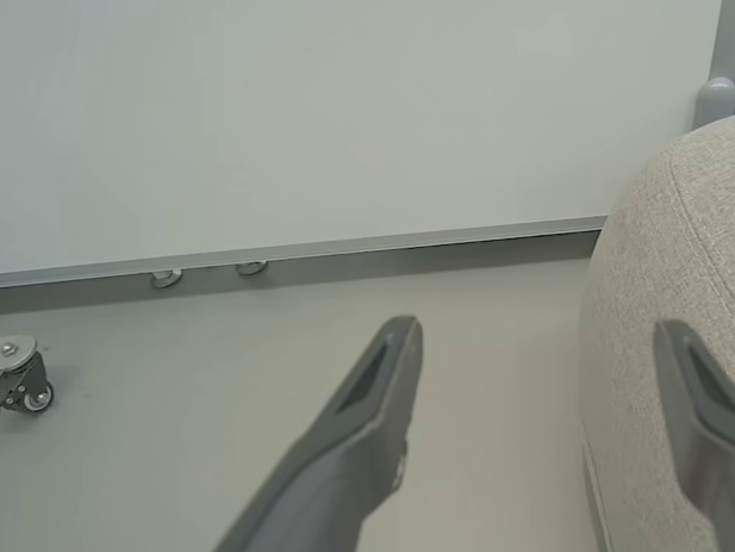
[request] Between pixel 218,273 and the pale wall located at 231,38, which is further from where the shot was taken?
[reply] Pixel 218,273
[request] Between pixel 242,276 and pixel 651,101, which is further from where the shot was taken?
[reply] Pixel 242,276
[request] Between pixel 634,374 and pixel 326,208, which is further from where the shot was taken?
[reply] Pixel 326,208
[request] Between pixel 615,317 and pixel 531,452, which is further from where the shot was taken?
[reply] Pixel 531,452
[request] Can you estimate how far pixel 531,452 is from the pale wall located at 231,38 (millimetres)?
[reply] Approximately 457 mm
